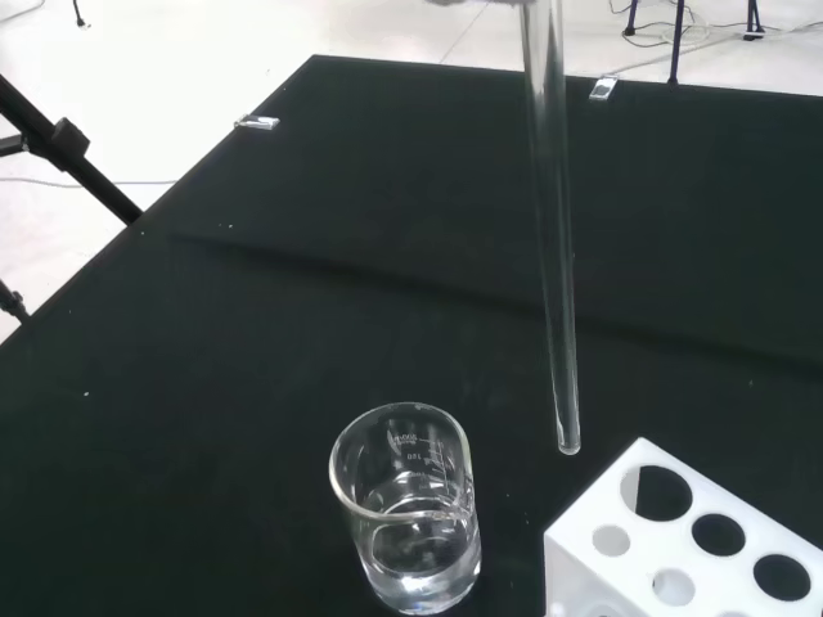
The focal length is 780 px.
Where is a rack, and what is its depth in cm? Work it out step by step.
Location: (695, 535)
Edge pixels: (549, 527), (785, 527)
Size in pixels = 785 - 549 = 236 px
Actual size ≈ 9.5 cm
Distance = focal length × actual size / size in pixels = 780 × 9.5 / 236 = 31.4 cm
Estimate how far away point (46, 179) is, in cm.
212.2
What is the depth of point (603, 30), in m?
2.615
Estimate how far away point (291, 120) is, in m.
0.800
